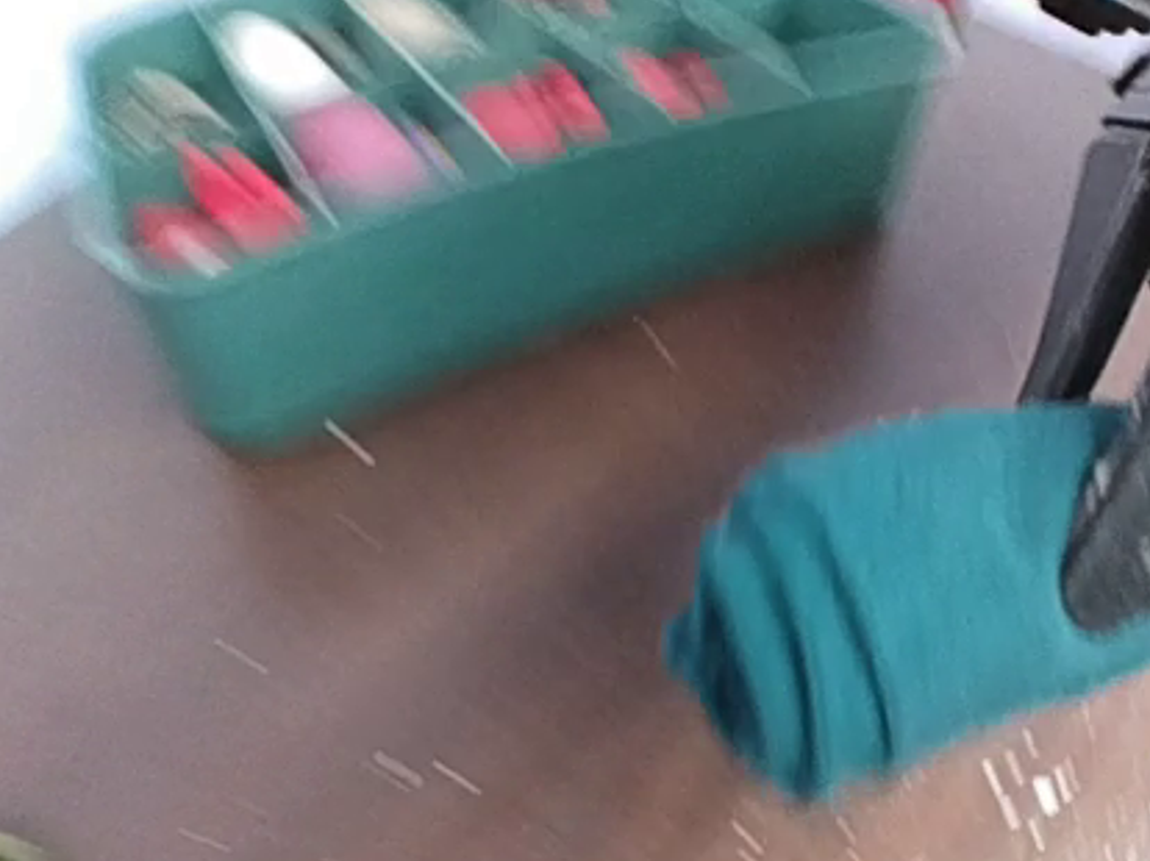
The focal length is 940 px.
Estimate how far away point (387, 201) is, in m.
0.225
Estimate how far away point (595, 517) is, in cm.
27.3
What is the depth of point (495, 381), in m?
0.303
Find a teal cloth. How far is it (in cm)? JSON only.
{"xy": [873, 617], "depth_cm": 12.2}
